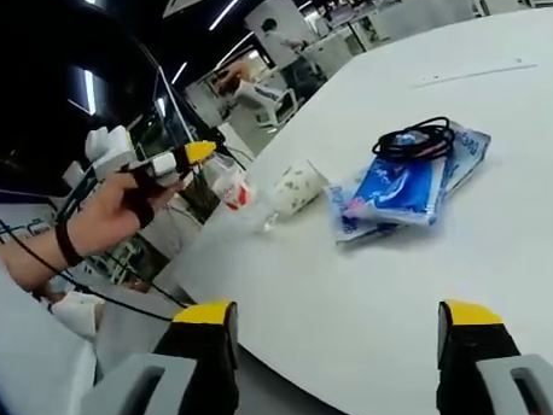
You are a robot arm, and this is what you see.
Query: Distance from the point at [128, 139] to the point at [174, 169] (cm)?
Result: Around 8.8 centimeters.
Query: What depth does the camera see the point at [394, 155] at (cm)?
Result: Around 27.5 centimeters.
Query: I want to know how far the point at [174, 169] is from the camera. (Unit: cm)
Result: Around 33.0 centimeters.
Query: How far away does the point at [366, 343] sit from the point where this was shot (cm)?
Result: Around 18.9 centimeters.
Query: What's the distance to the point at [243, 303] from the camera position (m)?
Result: Around 0.337 meters.
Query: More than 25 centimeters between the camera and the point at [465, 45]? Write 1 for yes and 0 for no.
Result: 1
